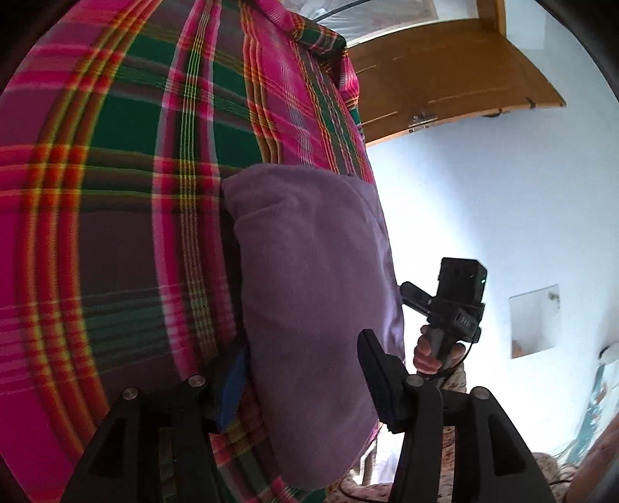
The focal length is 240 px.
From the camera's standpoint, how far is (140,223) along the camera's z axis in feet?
0.268

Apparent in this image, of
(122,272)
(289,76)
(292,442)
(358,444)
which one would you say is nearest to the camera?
(122,272)

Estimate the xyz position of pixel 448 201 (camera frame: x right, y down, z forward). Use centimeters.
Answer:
(83.0, -40.9, 117.6)

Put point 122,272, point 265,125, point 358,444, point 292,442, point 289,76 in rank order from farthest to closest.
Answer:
1. point 289,76
2. point 265,125
3. point 358,444
4. point 292,442
5. point 122,272

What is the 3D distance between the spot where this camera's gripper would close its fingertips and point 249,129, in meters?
0.150

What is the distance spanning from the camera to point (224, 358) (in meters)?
0.090

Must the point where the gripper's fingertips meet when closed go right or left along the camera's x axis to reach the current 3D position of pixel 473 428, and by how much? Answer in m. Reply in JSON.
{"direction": "right", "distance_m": 0.050}

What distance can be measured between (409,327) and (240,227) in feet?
4.832

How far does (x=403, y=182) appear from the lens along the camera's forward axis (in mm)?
1309

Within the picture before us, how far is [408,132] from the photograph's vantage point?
1.007m

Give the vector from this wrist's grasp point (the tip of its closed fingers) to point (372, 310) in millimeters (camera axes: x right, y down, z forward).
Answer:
(43, -9, 19)

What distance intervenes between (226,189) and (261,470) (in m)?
0.165

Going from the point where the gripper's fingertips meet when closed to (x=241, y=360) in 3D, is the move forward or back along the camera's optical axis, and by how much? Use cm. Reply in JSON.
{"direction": "back", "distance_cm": 3.5}

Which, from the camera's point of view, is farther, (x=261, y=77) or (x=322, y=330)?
(x=261, y=77)

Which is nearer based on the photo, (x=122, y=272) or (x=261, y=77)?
(x=122, y=272)

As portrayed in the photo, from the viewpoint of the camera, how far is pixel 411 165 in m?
1.260

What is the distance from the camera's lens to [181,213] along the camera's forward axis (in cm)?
10.1

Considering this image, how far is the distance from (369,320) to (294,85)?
0.289 meters

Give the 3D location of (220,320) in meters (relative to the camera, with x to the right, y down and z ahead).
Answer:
(-0.043, 0.024, 0.110)

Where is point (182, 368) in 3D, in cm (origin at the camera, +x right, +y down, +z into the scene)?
(-5.5, 4.2, 8.7)

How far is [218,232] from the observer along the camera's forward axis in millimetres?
118

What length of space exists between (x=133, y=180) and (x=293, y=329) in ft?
0.335

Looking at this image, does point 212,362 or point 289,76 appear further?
point 289,76

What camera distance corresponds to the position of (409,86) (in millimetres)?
964

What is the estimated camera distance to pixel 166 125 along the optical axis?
0.094 meters

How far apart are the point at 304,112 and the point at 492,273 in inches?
54.25

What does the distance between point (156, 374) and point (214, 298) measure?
0.047m
